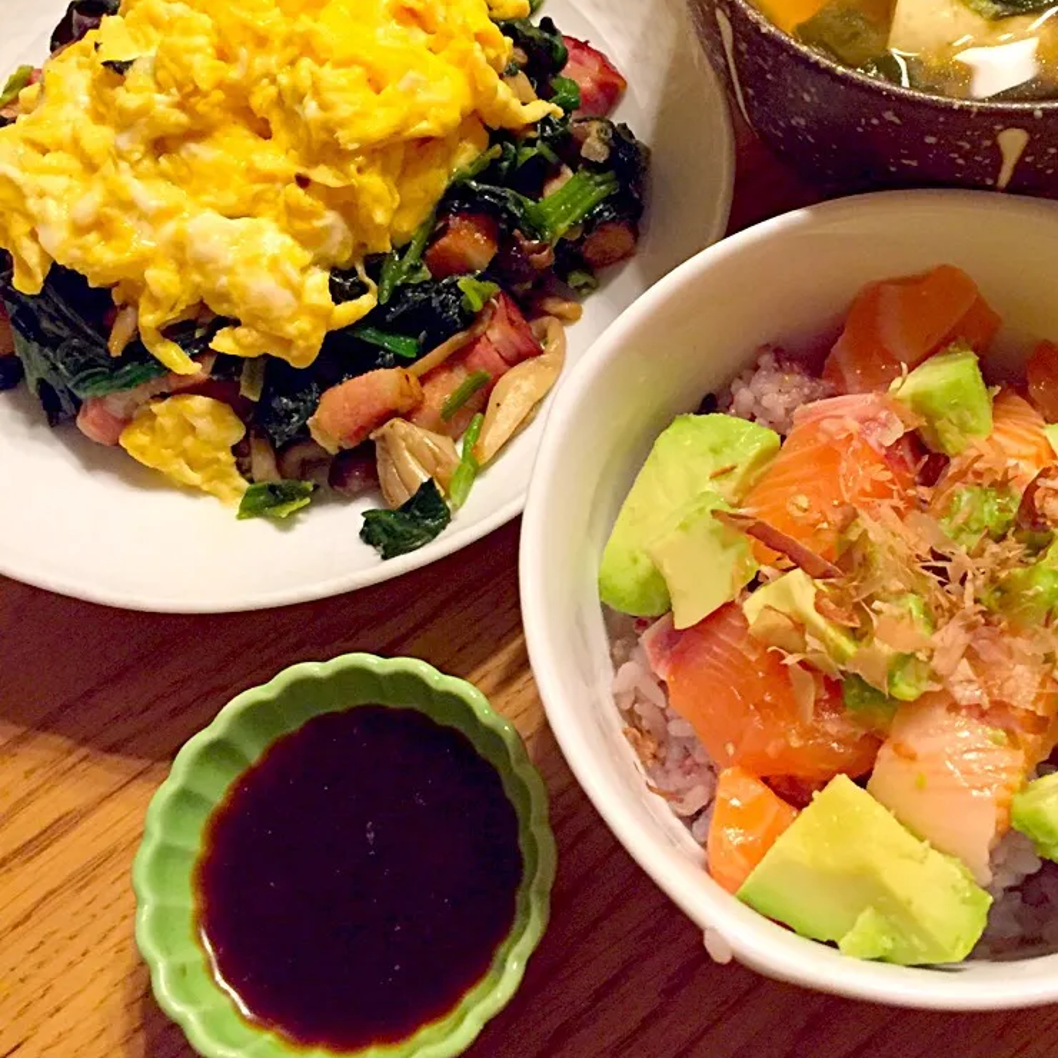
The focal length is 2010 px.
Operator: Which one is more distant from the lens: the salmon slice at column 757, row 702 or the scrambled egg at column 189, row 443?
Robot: the scrambled egg
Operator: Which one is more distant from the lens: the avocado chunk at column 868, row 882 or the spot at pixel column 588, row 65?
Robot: the spot at pixel column 588, row 65
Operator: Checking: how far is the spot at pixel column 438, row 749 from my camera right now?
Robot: 386 mm
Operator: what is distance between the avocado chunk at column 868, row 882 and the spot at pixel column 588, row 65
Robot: 210 mm
